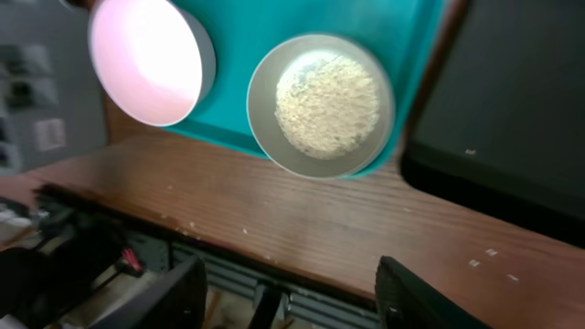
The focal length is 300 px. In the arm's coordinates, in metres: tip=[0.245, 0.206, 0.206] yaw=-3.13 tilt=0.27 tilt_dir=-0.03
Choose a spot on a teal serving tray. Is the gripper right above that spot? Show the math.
Teal serving tray: pixel (393, 26)
Going straight down, the gripper lands at: (349, 118)
Gap right in the picture ~ 0.028 m
Gap up in the picture ~ 0.076 m
Picture right, in the arm's axes = (cos(yaw), sin(yaw)) = (cos(-3.13), sin(-3.13)) = (-1.000, -0.012)
Picture up, in the arm's axes = (-sin(yaw), cos(yaw)) = (0.012, -1.000)
Move = gap right * picture right + gap up * picture up = 0.028 * (-1.000, -0.012) + 0.076 * (0.012, -1.000) = (-0.027, -0.076) m
Goal = tip + move = (0.245, 0.206) + (-0.027, -0.076) = (0.218, 0.130) m
Distance to move = sqrt((-0.027)**2 + (-0.076)**2) = 0.081 m
Lined up (within 0.02 m)? 0.081 >= 0.02, so no
